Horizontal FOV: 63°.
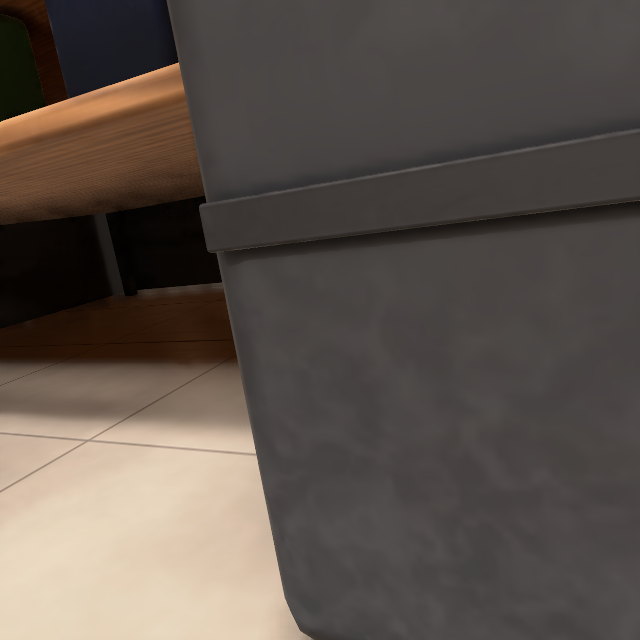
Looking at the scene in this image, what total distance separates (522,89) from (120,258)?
280.7cm

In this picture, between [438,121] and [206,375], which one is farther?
[206,375]

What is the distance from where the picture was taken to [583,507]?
27.8 centimetres

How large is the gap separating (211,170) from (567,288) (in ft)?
0.700

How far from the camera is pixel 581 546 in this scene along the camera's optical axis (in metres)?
0.284

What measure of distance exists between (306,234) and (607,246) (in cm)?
15.0

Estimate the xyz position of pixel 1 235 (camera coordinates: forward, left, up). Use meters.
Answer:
(2.425, 1.475, 0.391)

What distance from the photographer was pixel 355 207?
27.6 centimetres

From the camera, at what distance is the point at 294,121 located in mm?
288

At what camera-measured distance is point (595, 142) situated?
0.224m

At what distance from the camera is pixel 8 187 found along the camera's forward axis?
3.097 ft

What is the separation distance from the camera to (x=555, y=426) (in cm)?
27.3

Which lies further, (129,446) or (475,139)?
(129,446)

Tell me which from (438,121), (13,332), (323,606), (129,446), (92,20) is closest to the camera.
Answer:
(438,121)

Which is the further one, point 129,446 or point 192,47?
point 129,446

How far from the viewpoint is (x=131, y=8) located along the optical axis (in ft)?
3.488

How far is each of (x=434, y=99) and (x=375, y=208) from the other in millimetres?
59

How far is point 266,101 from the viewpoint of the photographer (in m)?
0.292

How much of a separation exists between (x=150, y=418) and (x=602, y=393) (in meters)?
0.857

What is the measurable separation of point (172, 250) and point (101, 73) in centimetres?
160.4

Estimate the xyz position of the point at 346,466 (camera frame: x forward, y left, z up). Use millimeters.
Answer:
(335, -17, -94)

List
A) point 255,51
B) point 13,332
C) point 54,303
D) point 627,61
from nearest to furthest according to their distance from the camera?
point 627,61
point 255,51
point 13,332
point 54,303

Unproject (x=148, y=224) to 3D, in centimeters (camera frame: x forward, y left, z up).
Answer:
(272.5, 89.2, 49.7)
